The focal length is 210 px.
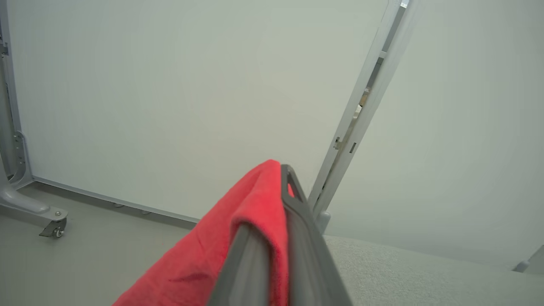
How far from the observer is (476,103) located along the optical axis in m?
0.58

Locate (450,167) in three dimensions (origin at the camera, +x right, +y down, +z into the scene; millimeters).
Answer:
(584, 51, 659)

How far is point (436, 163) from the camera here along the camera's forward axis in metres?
0.66

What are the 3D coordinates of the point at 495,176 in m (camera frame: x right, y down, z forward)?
(0.759, 0.083, 0.666)

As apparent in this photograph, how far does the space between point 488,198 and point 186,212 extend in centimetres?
107.0

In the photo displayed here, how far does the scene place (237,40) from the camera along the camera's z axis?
0.53 meters

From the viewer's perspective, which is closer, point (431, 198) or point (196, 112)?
point (196, 112)

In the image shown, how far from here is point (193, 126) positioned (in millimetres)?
620

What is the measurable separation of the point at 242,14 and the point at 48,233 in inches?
32.23

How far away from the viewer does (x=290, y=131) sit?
0.63 m

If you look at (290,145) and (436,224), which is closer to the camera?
(290,145)

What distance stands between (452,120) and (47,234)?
123.1 cm

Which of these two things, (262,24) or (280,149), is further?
(280,149)

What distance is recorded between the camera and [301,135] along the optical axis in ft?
2.07

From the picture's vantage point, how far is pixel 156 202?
2.362 feet

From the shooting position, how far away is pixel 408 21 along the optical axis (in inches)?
19.93

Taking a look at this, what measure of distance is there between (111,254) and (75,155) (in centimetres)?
34.0
